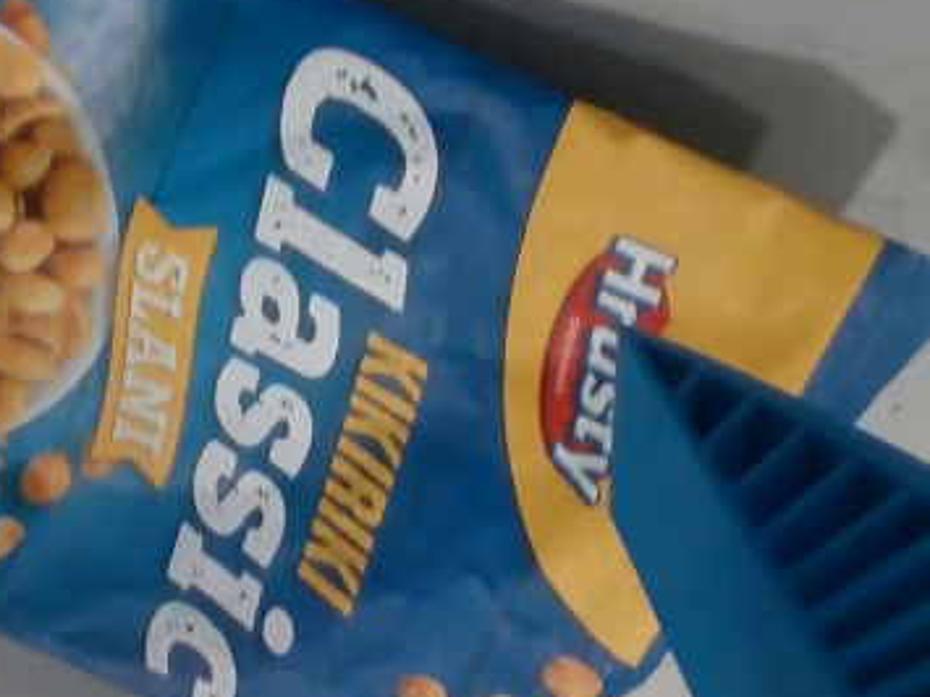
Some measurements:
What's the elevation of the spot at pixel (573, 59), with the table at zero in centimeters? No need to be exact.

0 centimeters.

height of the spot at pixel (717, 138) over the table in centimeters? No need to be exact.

0 centimeters.

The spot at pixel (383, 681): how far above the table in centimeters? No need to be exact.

3 centimeters.

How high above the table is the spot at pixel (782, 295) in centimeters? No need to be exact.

3 centimeters.

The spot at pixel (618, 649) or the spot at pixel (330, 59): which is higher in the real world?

The spot at pixel (618, 649).

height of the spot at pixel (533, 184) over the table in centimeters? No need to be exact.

2 centimeters.

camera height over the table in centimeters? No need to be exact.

28 centimeters.

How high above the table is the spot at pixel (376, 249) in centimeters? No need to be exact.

2 centimeters.

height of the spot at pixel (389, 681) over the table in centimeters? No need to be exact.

3 centimeters.

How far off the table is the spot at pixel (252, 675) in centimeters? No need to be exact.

2 centimeters.

